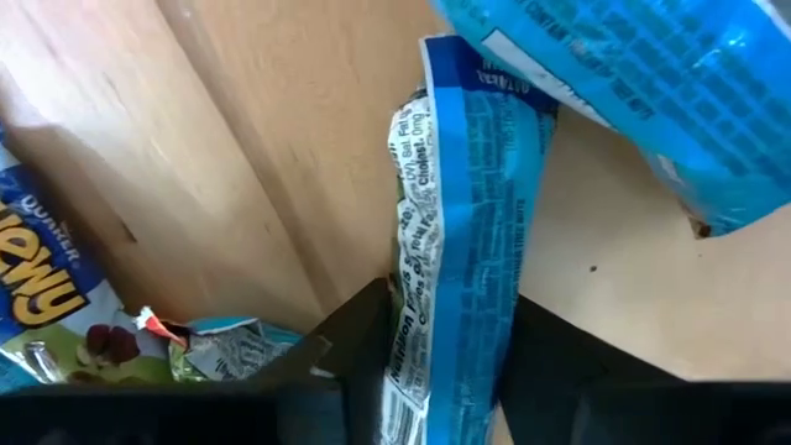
Straight-line range from the fingertips to the multicoloured bar at [48, 297]: 0.089 metres.
Lining up the fingers on the blue granola bar at [465, 235] means moving them 0.001 metres right and 0.030 metres up.
